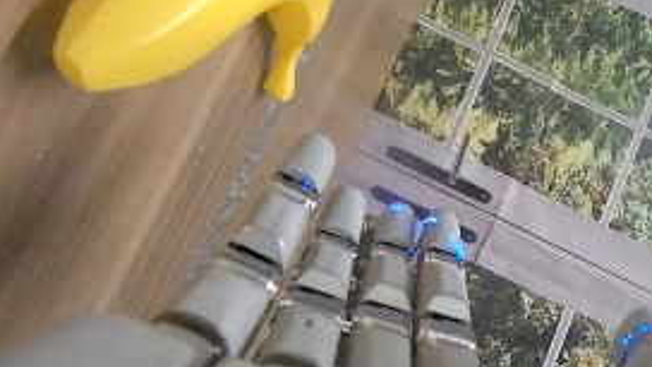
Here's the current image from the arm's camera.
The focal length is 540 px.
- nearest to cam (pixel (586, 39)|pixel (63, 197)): pixel (63, 197)
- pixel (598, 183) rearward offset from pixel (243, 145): 9.3 in
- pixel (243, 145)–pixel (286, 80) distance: 1.8 in
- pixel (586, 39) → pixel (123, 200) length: 21.7 in
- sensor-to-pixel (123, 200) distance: 9.9 in
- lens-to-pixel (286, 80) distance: 12.6 in
